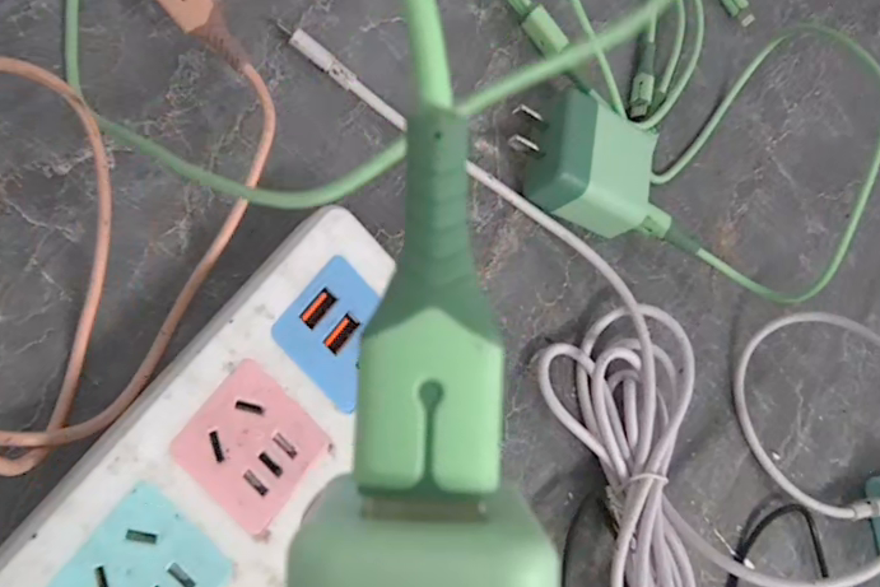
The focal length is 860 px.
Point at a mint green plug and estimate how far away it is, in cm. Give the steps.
Position in the image: (429, 366)
Edges: (425, 498), (445, 109)
Size in the image = √((445 - 425)² + (498 - 109)²) = 390 px
True size ≈ 3.7 cm
Depth = focal length × true size / size in the image = 860 × 3.7 / 390 = 8.2 cm
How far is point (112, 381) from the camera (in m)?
0.25
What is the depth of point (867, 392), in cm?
41.8
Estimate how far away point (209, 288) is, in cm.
27.1
